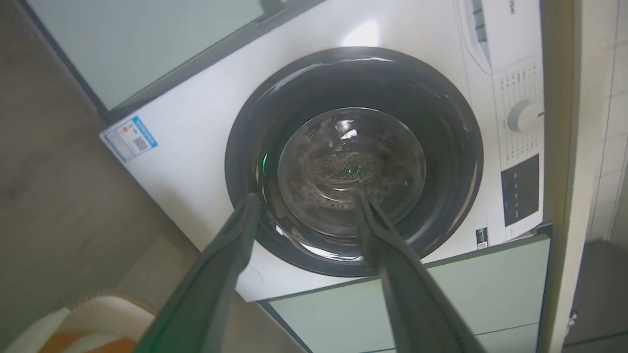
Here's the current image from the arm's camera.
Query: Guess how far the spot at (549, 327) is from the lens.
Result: 0.697 m.
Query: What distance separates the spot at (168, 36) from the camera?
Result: 0.400 m.
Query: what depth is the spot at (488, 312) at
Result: 0.700 m.
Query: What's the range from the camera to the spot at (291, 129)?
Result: 0.440 m.
